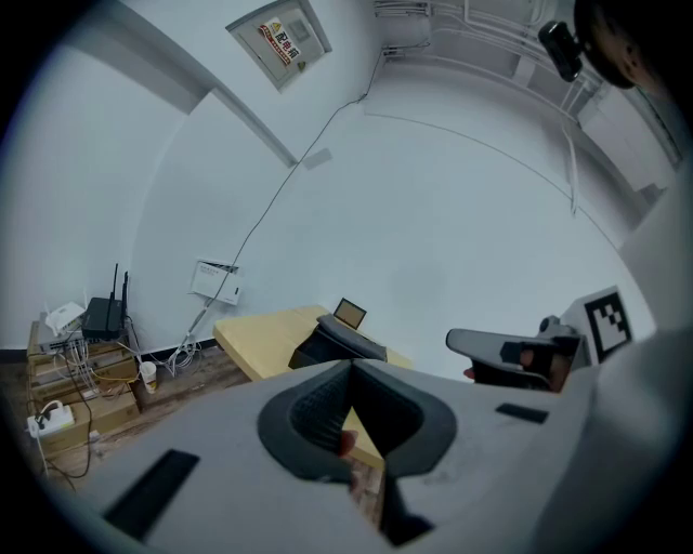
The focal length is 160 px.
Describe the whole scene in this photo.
A wide fisheye view shows a room with plain white walls, a light wooden table and a gripper with dark jaws in the foreground. On the left, networking gear with antennas and tangled cables sits on cardboard boxes on a wood-look floor. A second gripper with a black-and-white square marker is on the right, and pipes run along the ceiling.
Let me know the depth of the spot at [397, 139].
85.2 centimeters.
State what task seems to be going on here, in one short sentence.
Someone seems to be using a pair of hand-held grippers near a wooden table, though the exact task isn't clear.
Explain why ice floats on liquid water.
Ice floats because water expands as it freezes, making ice less dense than liquid water.
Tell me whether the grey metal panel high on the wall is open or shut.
Shut.
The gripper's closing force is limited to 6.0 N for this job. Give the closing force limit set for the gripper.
The closing force limit is 6.0 N.
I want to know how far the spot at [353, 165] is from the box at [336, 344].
102.0 centimeters.
